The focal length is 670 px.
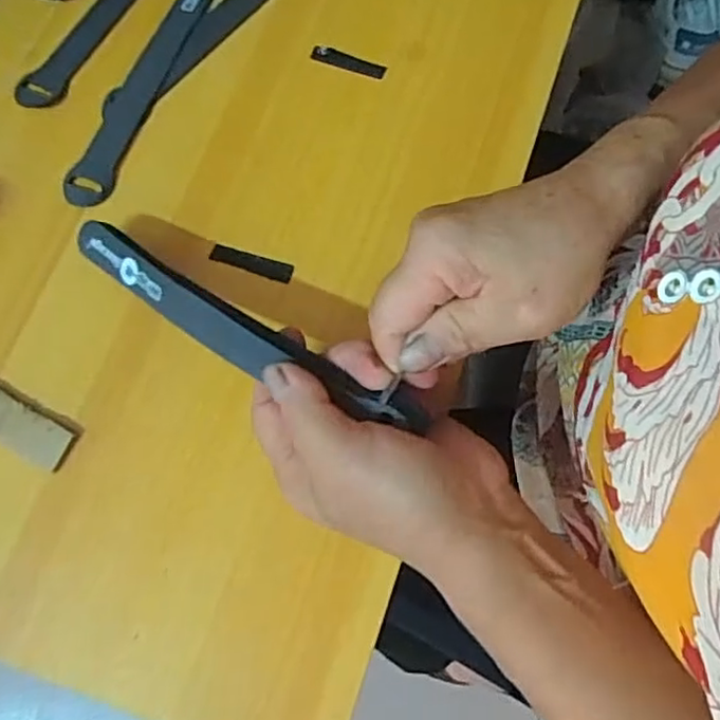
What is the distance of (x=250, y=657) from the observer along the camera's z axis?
31.1cm

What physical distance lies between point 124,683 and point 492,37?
381mm

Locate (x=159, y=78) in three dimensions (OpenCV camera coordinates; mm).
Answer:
(-113, -161, 377)

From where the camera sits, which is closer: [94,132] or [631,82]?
[94,132]

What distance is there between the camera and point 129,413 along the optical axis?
34.0 centimetres

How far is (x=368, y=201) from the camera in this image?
0.36 m

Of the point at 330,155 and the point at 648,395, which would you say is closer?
the point at 648,395

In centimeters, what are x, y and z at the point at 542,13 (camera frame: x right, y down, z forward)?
(11.1, -21.0, 37.8)

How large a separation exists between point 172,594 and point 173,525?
2.9 centimetres

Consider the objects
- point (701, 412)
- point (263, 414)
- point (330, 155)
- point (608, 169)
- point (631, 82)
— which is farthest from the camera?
point (631, 82)

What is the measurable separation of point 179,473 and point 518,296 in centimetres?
18.9

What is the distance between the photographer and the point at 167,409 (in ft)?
1.12

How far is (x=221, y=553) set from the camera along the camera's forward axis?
32.6cm

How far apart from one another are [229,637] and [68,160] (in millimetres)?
258

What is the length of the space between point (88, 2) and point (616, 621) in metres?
0.42

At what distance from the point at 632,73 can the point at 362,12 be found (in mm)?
617

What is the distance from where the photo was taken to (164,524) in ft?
1.08

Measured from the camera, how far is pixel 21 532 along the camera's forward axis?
333 mm

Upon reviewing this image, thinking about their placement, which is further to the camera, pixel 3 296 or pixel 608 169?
pixel 3 296

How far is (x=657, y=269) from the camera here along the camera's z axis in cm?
22.7

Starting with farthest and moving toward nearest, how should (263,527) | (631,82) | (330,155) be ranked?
(631,82), (330,155), (263,527)

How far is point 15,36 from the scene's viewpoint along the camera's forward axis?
39.1 centimetres

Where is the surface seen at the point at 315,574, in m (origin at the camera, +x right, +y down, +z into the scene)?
(-0.019, 0.098, 0.323)
